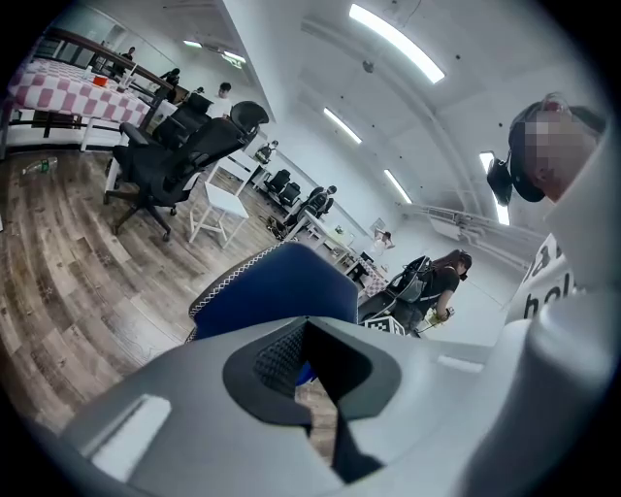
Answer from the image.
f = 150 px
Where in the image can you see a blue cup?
I don't see any blue cup in this image.
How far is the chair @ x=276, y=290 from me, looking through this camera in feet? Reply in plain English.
The photo places the chair @ x=276, y=290 at a depth of 1.0 feet.
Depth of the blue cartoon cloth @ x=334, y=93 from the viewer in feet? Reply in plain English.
I don't see a blue cartoon cloth.
